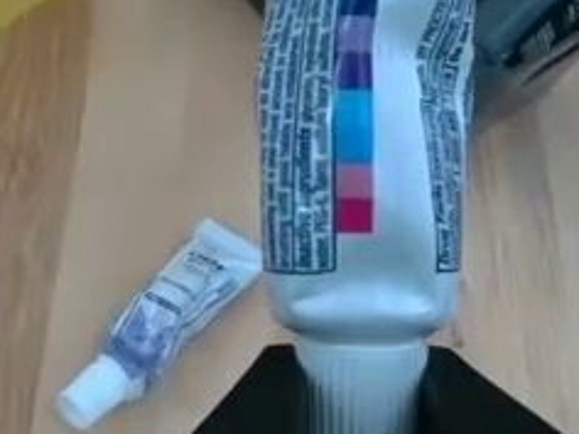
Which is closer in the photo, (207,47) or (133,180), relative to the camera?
(133,180)

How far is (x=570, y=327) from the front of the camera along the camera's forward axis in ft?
1.147

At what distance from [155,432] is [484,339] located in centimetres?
14.3

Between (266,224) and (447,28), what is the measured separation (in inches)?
1.21

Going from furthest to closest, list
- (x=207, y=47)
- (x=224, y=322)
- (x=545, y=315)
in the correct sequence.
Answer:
(x=207, y=47), (x=545, y=315), (x=224, y=322)

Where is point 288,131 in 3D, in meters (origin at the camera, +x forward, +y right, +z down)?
(0.093, 0.000, -0.010)

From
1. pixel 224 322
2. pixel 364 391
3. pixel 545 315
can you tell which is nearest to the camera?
pixel 364 391

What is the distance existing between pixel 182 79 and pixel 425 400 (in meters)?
0.299

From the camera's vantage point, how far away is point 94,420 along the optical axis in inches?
10.76

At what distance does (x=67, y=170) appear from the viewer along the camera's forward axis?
335 millimetres

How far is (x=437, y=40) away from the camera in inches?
3.58

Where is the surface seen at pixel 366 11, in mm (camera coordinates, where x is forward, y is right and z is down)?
(89, 9, -23)

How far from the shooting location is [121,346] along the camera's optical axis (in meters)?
0.285

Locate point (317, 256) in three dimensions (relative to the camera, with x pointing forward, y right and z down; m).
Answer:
(0.091, 0.003, 0.005)

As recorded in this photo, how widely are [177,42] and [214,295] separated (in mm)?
135

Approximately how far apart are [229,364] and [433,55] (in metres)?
0.235

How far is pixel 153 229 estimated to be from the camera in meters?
0.330

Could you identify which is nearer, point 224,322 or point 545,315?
point 224,322

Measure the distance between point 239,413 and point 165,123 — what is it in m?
0.285

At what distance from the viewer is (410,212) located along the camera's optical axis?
90 millimetres

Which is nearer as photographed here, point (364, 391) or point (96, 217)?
point (364, 391)

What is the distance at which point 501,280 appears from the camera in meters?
0.353

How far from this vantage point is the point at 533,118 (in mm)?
401
